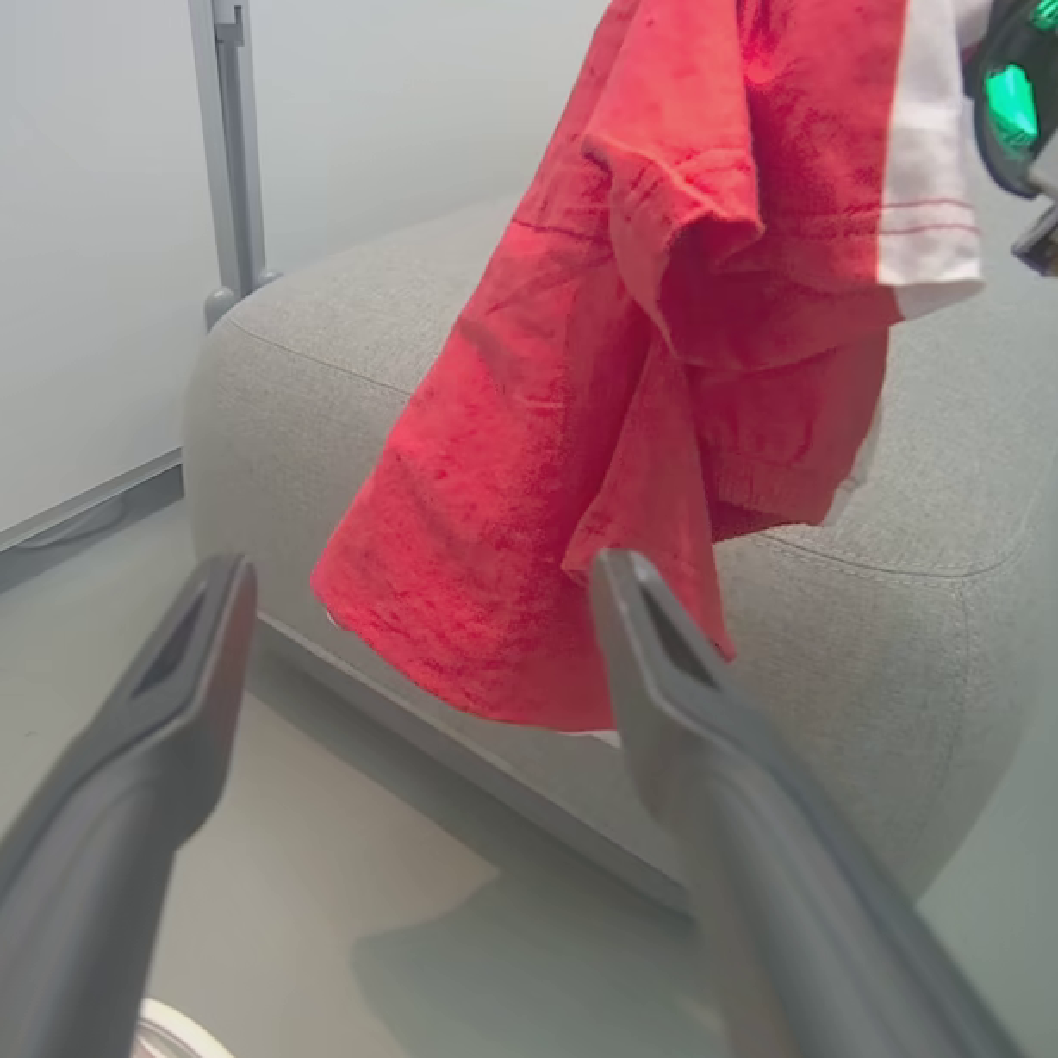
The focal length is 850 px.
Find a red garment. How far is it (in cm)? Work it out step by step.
Pixel: (640, 407)
Endpoints: (517, 212), (876, 399)
Size in pixels = √((876 - 517)² + (399 - 212)²) = 405 px
Physical size ≈ 9.9 cm
Depth = focal length · physical size / size in pixels = 850 · 9.9 / 405 = 20.8 cm
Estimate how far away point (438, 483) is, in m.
0.24
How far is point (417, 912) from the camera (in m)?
0.56
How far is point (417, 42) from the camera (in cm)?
102.8
